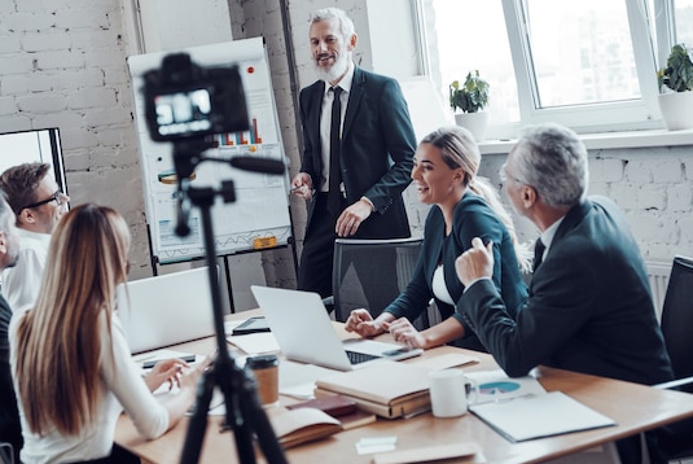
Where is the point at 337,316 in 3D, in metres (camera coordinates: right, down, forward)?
(-0.03, 0.30, 3.49)

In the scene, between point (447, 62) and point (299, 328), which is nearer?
point (299, 328)

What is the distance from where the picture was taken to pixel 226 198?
1.41 m

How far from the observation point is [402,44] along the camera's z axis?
14.6ft

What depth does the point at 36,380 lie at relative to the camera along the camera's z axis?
2.01 meters

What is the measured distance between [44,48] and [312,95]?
1706mm

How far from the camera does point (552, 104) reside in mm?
3955

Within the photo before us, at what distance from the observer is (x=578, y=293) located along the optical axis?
2141 mm

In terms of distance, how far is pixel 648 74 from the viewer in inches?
136

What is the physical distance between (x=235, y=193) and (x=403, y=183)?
2.47m

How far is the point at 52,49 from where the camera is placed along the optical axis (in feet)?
16.4

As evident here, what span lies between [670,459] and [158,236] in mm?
2864

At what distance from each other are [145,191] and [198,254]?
39 cm

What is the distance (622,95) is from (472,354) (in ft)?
5.20

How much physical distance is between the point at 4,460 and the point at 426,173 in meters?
1.63

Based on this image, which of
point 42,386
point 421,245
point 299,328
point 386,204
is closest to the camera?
point 42,386

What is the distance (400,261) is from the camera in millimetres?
3268

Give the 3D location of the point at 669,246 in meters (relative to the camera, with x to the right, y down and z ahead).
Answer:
(1.03, 0.05, 3.18)

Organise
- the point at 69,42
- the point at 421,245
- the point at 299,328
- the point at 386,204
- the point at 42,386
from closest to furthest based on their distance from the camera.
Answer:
the point at 42,386 < the point at 299,328 < the point at 421,245 < the point at 386,204 < the point at 69,42

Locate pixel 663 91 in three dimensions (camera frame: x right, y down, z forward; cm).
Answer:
(107, -47, 334)

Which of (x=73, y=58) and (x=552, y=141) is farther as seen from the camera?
(x=73, y=58)

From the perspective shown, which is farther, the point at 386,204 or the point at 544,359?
the point at 386,204

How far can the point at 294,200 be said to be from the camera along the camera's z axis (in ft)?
17.3
